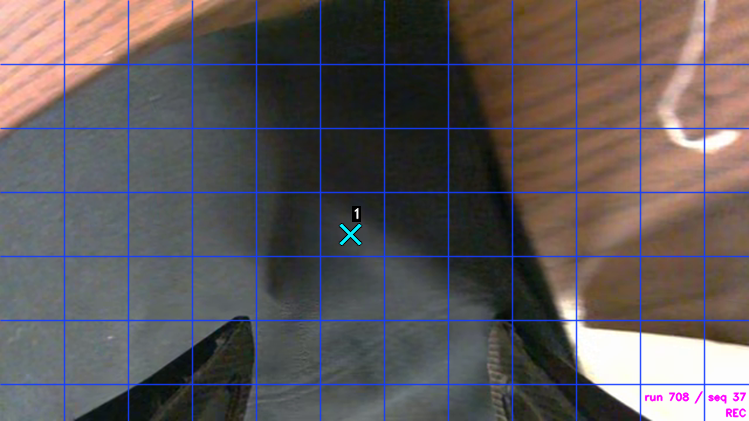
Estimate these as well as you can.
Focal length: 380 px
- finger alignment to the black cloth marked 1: Left by 0.5 centimetres, up by 2.5 centimetres.
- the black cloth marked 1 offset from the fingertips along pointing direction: 1.3 centimetres.
